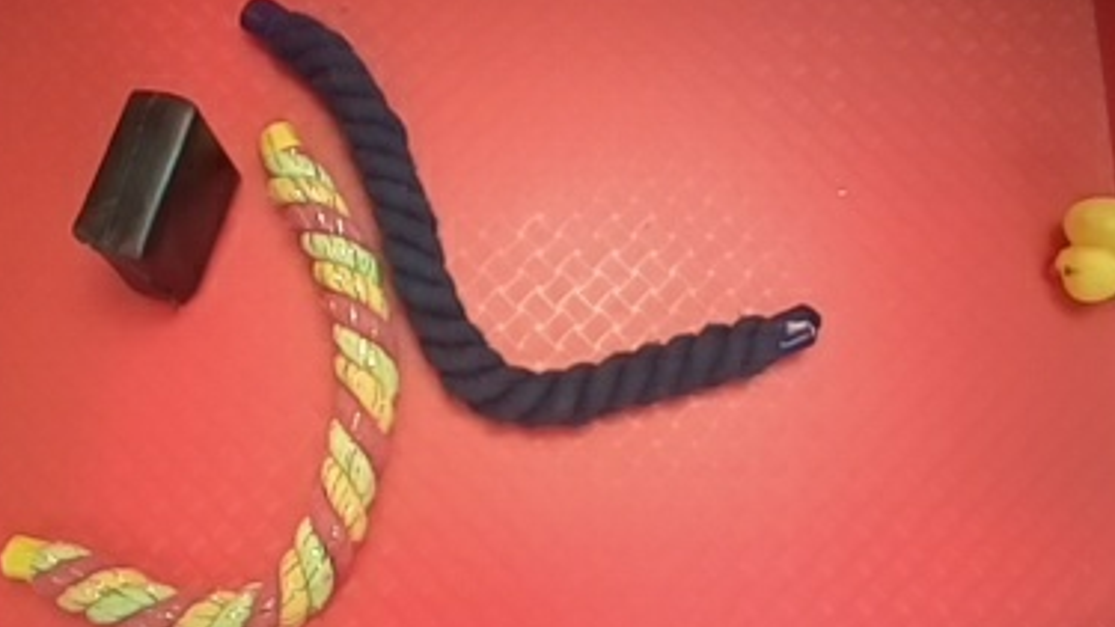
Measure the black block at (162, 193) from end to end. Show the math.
True size ≈ 5.1 cm
Edge pixels: (126, 280), (197, 111)
Apparent size = √((197 − 126)² + (280 − 111)²) = 183 px
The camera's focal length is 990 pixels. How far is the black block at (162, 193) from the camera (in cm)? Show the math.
Depth = focal length × true size ÷ apparent size = 990 × 5.1 ÷ 183 = 27.6 cm
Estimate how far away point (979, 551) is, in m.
0.298
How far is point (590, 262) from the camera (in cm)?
30.9
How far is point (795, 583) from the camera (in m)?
0.295
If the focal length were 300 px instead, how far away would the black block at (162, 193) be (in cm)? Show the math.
Depth = focal length × true size ÷ apparent size = 300 × 5.1 ÷ 183 = 8.4 cm
